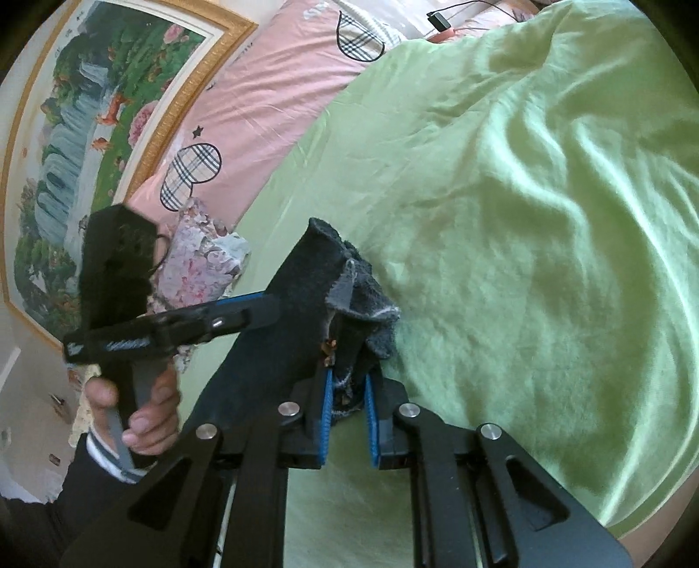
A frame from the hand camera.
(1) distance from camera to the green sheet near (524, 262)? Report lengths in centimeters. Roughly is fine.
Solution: 8
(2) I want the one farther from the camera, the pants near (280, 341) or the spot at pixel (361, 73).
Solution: spot at pixel (361, 73)
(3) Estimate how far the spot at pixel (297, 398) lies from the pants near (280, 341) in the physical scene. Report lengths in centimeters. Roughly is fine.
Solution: 6
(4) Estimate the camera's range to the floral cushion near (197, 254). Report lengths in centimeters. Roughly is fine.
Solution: 58
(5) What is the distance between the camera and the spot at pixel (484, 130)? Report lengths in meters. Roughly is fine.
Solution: 0.12
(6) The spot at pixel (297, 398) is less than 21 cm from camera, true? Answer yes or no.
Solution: Yes
